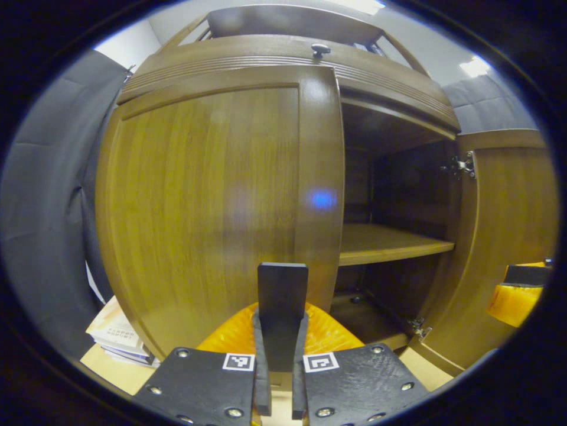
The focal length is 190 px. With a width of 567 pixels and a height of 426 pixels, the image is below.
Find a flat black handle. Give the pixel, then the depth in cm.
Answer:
[282, 296], 11.3 cm

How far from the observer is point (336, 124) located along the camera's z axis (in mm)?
146

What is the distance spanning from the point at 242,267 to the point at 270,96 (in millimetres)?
189

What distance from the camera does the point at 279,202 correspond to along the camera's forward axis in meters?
0.161

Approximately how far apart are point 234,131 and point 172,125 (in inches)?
2.99

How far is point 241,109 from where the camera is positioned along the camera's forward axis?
5.94 inches

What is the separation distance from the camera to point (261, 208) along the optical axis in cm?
16.1

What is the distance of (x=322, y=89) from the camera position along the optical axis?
0.475 ft

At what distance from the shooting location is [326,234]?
159mm

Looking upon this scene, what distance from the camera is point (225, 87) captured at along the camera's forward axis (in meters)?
0.147

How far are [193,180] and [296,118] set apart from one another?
116 millimetres

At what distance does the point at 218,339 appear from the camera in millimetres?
77

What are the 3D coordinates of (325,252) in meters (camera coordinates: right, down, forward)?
(0.037, 0.039, 0.160)

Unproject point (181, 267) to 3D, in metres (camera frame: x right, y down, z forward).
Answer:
(-0.105, 0.064, 0.167)

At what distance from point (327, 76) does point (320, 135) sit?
3.28 inches
